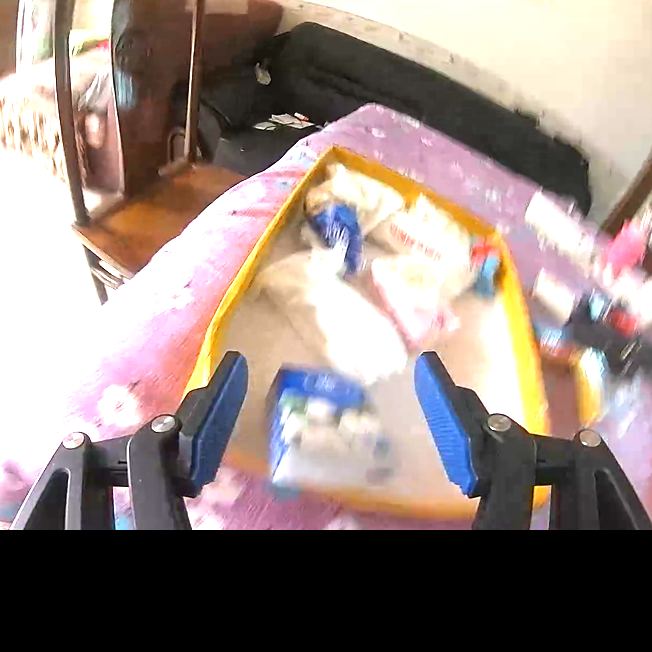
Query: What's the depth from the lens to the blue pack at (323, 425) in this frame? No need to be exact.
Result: around 13 cm
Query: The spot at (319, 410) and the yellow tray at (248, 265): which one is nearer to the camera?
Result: the spot at (319, 410)
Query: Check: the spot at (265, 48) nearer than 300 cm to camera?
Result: yes
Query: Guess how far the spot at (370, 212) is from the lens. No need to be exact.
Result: around 30 cm
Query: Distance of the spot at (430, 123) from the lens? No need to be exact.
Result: around 139 cm
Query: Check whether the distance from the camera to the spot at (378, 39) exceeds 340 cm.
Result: no
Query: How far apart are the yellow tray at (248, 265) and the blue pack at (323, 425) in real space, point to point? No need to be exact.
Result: around 10 cm
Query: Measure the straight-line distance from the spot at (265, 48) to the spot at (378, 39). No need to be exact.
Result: around 59 cm
